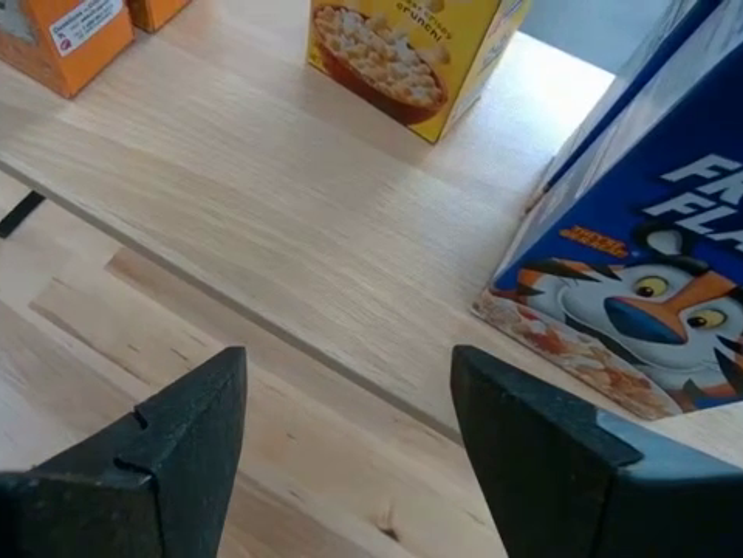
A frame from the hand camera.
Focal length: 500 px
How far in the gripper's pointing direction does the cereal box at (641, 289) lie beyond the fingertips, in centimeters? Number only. 2.3
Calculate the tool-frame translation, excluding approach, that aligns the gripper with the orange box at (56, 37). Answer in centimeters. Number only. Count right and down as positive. (-10.4, -7.5)
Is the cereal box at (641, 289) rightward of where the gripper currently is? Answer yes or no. Yes
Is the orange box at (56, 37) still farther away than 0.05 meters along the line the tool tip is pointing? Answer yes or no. Yes
